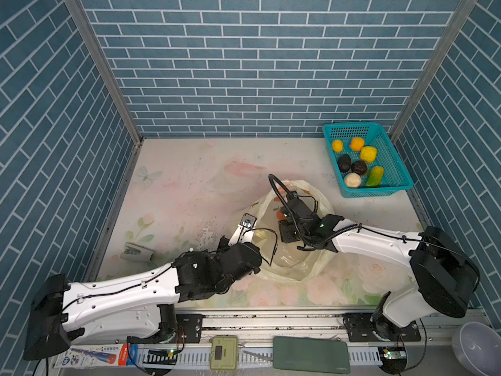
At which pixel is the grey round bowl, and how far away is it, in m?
(479, 348), 0.717 m
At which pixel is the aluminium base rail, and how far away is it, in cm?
(254, 329), 76.8 cm
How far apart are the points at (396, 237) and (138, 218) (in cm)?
84.3
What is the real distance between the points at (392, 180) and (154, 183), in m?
0.951
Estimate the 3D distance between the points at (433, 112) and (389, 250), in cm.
73.5
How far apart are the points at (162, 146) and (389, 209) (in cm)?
99.4
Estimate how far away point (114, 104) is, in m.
1.091
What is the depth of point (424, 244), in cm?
49.3
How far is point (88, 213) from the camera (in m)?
0.905
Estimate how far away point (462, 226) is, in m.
0.864
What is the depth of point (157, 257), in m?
0.885
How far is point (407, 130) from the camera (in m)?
1.180
